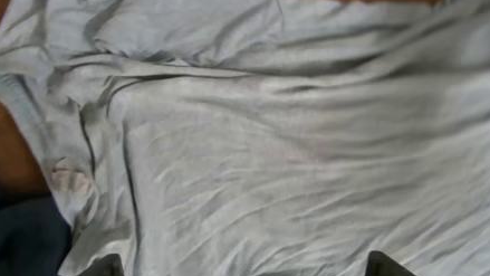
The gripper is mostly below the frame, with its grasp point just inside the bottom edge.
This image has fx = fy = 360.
Should the hand be moved left or right to match up with the grey shirt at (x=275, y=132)?
[1] left
[2] right
2

Suppose you drive the end effector forward by 100 millimeters. Would you still come up short of the grey shirt?
[1] No
[2] Yes
2

